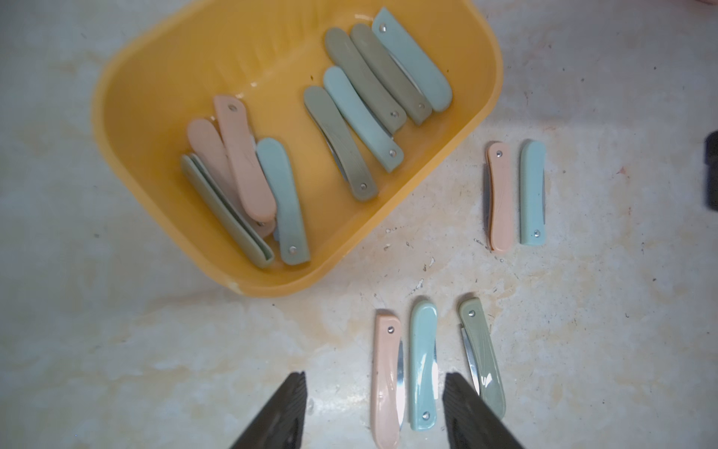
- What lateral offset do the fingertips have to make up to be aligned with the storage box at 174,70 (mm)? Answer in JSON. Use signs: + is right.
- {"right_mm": -121}
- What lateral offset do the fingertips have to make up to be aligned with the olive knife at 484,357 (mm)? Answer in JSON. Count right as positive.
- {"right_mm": 103}
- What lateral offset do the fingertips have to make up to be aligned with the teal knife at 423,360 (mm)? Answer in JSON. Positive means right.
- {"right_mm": 48}
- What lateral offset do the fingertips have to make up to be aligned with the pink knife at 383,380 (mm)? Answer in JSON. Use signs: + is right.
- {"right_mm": 15}
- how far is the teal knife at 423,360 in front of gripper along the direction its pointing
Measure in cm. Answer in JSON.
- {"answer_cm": 7.7}
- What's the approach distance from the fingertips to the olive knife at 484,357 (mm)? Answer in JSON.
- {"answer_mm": 87}
